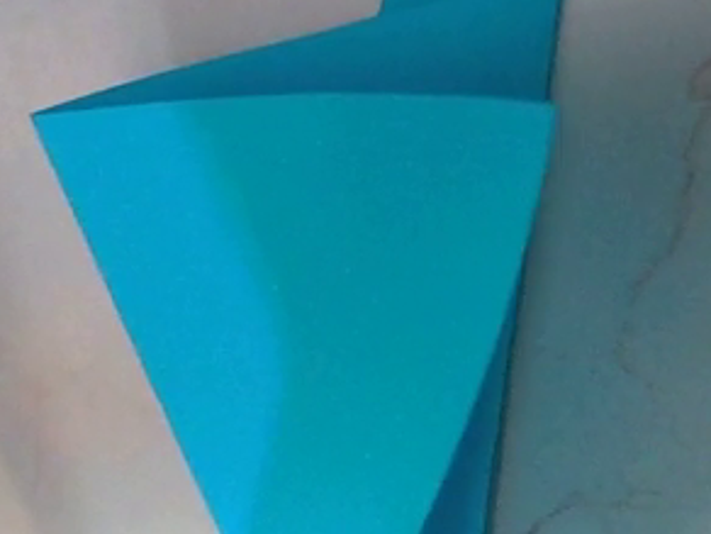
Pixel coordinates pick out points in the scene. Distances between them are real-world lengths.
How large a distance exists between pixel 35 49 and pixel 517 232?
101 mm

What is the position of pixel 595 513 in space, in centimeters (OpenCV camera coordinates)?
(2.7, 2.7, 10.4)

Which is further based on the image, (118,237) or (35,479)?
(35,479)

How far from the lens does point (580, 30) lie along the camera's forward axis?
3.36 inches

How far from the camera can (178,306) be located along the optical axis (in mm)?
130

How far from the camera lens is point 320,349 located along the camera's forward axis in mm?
115

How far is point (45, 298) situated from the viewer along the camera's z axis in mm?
201

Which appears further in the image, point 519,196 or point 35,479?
point 35,479

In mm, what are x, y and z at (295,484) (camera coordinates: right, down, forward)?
(-8, 29, 127)

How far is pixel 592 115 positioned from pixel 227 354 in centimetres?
6.0

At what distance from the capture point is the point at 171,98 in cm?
11.7

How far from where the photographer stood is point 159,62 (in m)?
0.136

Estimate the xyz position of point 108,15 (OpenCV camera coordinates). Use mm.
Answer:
(-36, -36, 141)

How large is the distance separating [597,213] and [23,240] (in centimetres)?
14.0

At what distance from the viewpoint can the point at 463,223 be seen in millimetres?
97

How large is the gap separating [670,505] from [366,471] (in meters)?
0.037

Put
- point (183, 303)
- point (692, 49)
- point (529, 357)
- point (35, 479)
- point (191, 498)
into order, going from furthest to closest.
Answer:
point (35, 479) → point (191, 498) → point (183, 303) → point (529, 357) → point (692, 49)

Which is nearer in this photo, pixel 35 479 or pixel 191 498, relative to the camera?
pixel 191 498

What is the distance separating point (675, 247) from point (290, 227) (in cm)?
4.3

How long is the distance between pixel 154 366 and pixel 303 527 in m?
0.032

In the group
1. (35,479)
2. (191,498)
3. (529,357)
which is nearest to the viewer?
(529,357)

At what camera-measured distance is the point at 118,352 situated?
0.183 m

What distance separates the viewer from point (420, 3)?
0.314 feet
